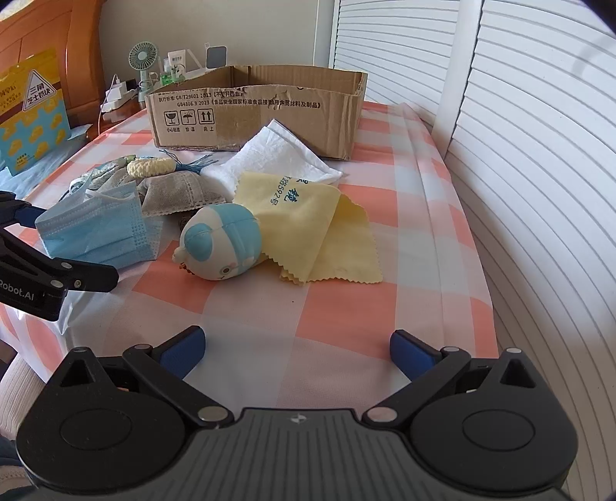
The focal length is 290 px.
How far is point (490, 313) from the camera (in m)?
0.169
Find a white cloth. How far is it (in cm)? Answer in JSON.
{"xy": [274, 152], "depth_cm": 26.4}
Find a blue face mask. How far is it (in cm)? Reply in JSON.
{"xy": [92, 227], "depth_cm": 17.0}
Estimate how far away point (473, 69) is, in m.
0.286
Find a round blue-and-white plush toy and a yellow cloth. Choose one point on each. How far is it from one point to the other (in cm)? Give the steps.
Round blue-and-white plush toy: pixel (221, 239), depth ≈ 15.0 cm
Yellow cloth: pixel (315, 232), depth ≈ 17.8 cm
Offset across the image ≈ 5.2 cm
Depth offset = 17.8 - 15.0 = 2.8 cm
Straight-line distance = √(offset across the image² + depth offset²) = √(5.2² + 2.8²) = 5.9 cm
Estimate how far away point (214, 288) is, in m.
0.170
